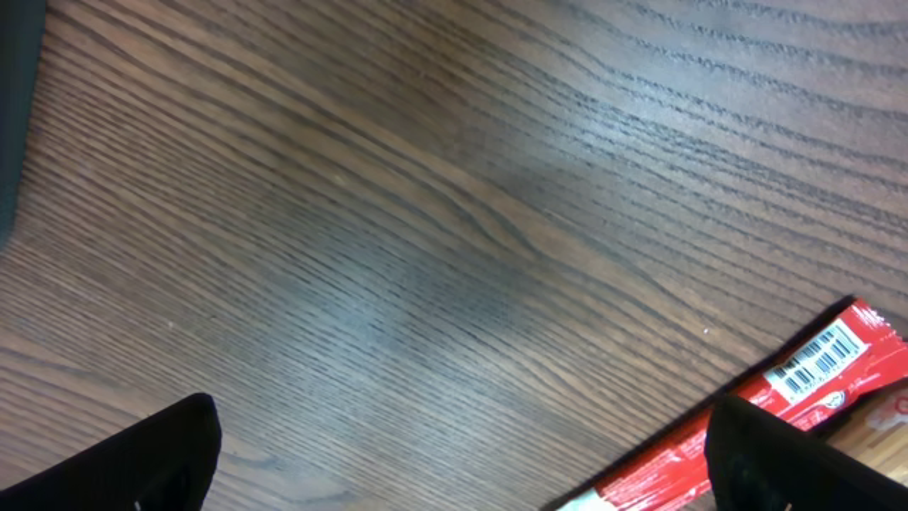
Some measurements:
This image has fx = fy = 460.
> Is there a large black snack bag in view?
no
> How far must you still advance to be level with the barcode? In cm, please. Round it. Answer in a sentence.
Moving straight along its axis, the tool tip reaches the level of the barcode after 7cm.
